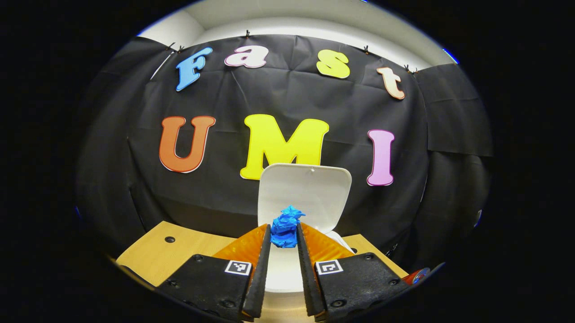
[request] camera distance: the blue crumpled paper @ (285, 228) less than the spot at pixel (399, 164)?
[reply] Yes
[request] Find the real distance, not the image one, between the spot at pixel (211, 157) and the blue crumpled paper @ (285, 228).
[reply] 51 centimeters
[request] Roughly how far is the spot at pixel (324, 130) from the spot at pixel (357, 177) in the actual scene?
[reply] 27 centimeters
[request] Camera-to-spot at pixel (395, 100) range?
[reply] 56 centimeters
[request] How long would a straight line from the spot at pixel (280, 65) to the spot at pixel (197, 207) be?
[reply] 84 centimeters
